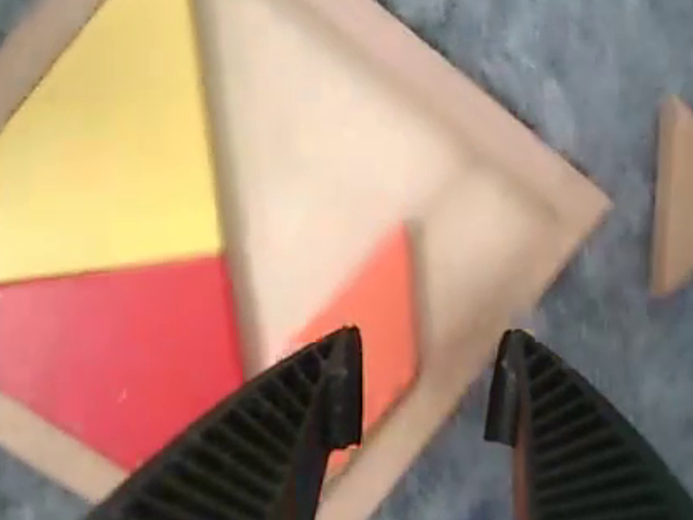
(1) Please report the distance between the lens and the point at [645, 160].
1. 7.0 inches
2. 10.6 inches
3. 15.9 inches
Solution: 1. 7.0 inches
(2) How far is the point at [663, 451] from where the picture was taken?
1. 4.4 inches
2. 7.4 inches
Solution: 2. 7.4 inches
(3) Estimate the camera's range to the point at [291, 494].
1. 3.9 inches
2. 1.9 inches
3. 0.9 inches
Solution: 1. 3.9 inches
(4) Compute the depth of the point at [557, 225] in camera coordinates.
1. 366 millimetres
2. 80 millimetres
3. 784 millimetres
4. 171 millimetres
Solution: 4. 171 millimetres
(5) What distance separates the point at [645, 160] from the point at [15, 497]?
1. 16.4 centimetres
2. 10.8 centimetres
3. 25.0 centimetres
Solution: 1. 16.4 centimetres
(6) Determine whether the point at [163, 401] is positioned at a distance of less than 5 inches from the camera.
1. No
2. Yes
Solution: 1. No
